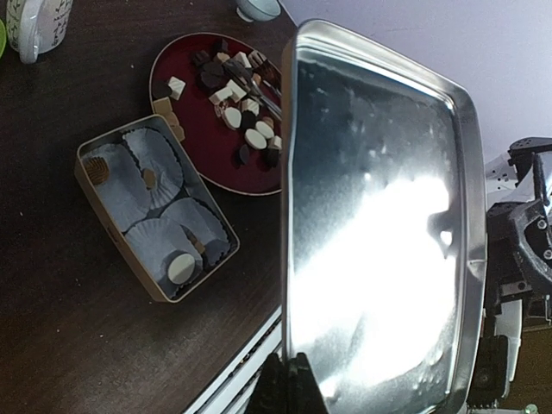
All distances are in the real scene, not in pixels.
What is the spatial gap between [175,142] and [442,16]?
68.2 centimetres

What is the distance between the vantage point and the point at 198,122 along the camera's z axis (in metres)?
0.40

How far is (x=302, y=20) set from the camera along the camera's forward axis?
28.18 inches

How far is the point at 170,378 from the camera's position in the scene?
28.4 cm

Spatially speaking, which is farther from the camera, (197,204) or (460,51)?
(460,51)

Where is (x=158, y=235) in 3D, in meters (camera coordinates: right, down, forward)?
(-0.143, 0.022, 0.312)

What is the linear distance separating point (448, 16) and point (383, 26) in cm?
17.3

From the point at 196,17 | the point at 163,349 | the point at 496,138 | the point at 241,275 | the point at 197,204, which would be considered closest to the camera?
the point at 163,349

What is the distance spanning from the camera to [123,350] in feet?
0.85

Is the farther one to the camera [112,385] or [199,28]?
[199,28]

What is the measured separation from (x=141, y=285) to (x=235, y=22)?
53.4 centimetres

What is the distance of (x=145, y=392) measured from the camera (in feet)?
0.85

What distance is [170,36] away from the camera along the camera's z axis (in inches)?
15.55

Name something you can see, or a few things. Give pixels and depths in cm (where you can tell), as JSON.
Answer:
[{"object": "worktop", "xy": [52, 328], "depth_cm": 21.4}, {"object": "lid", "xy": [379, 233]}]

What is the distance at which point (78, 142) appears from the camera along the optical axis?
275mm

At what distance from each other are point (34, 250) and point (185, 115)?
268 mm

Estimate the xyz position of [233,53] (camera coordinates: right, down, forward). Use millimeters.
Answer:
(-92, -296, 470)

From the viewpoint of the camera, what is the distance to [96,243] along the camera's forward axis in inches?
10.64
